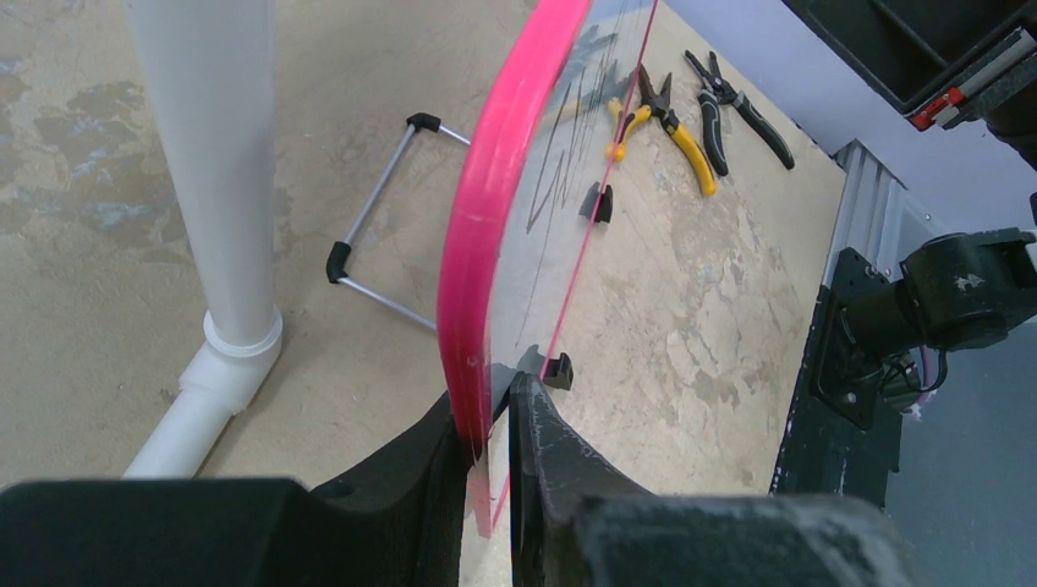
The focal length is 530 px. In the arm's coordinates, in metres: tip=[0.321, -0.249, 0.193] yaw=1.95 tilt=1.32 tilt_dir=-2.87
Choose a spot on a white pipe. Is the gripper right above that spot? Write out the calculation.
White pipe: pixel (203, 39)
Where the gripper would land: (388, 470)
Offset right in the picture ≈ -0.080 m
Offset up in the picture ≈ 0.049 m
Picture right, in the arm's axes = (cos(yaw), sin(yaw)) = (cos(1.95), sin(1.95)) = (-0.370, 0.929)
Picture up, in the arm's axes = (-sin(yaw), cos(yaw)) = (-0.929, -0.370)
Move = offset right × picture right + offset up × picture up = -0.080 × (-0.370, 0.929) + 0.049 × (-0.929, -0.370) = (-0.016, -0.092) m
Goal = tip + move = (0.321, -0.249) + (-0.016, -0.092) = (0.305, -0.341) m
Distance to move = √((-0.016)² + (-0.092)²) = 0.093 m
Lined up (within 0.02 m)? 0.093 ≥ 0.02, so no
